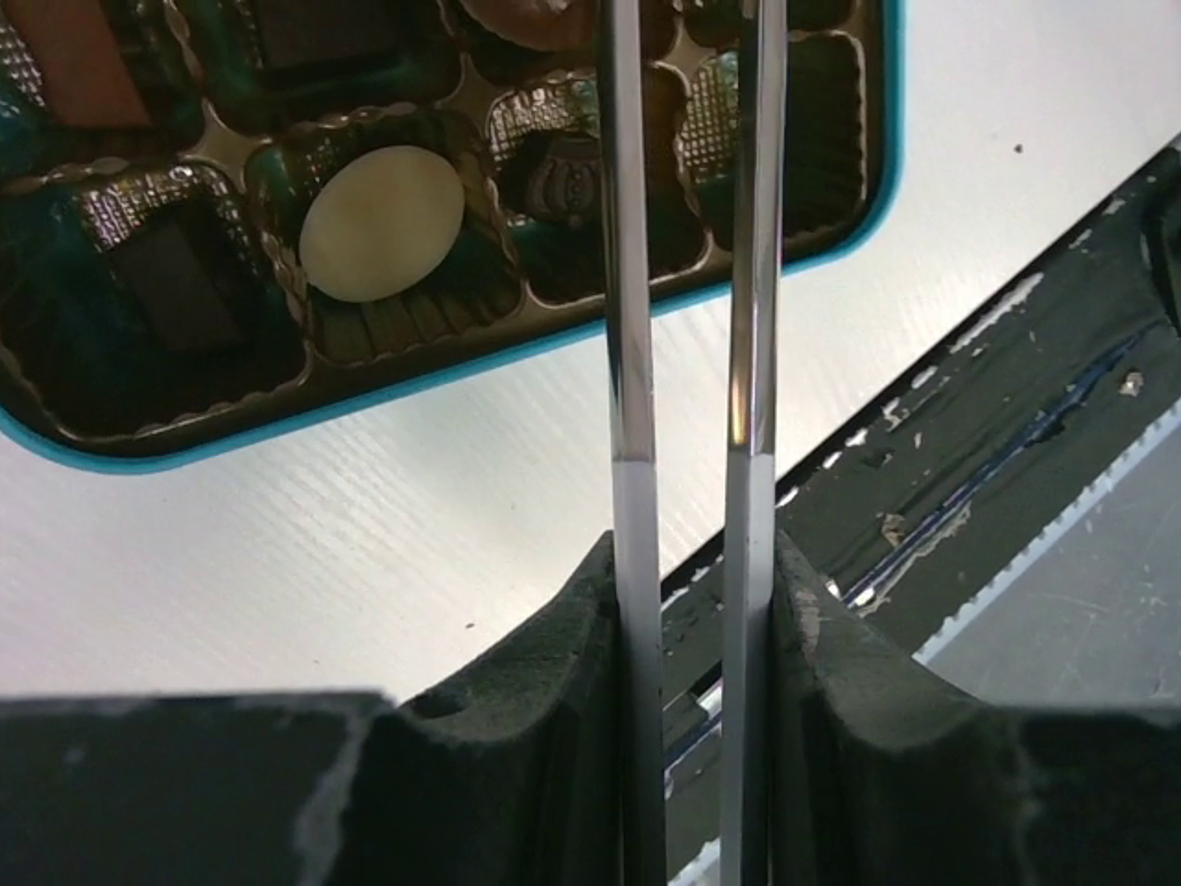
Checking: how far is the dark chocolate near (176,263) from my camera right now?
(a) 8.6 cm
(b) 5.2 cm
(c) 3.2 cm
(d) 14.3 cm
d
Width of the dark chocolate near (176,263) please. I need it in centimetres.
2.0 cm
